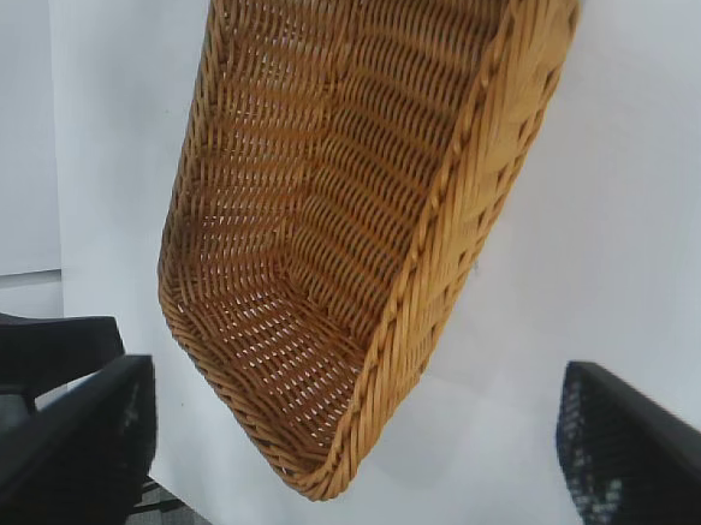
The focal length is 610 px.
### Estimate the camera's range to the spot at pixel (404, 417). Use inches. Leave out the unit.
14.4

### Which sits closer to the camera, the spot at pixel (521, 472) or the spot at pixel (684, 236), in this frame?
spot at pixel (684, 236)

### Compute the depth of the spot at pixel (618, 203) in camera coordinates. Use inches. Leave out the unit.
10.2

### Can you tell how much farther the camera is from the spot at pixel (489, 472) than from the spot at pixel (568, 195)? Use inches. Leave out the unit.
1.9

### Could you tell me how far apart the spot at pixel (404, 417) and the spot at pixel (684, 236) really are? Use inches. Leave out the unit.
7.4

